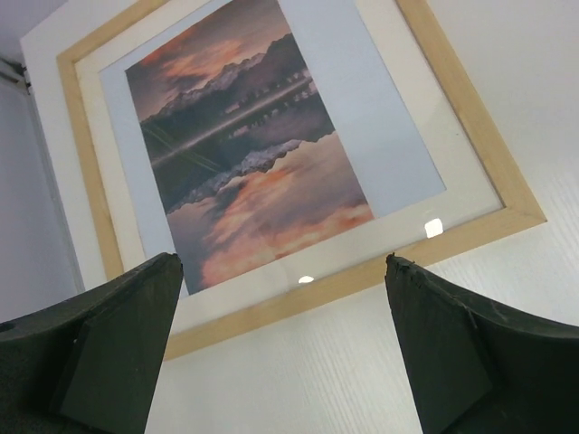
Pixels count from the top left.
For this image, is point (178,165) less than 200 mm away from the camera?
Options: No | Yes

No

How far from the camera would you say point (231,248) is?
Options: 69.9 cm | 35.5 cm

35.5 cm

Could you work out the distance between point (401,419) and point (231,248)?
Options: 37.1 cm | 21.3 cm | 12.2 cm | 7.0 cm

21.3 cm

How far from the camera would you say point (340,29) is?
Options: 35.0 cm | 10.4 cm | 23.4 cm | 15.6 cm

35.0 cm

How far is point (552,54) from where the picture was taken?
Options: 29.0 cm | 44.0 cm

29.0 cm

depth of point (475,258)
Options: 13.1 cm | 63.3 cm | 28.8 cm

28.8 cm

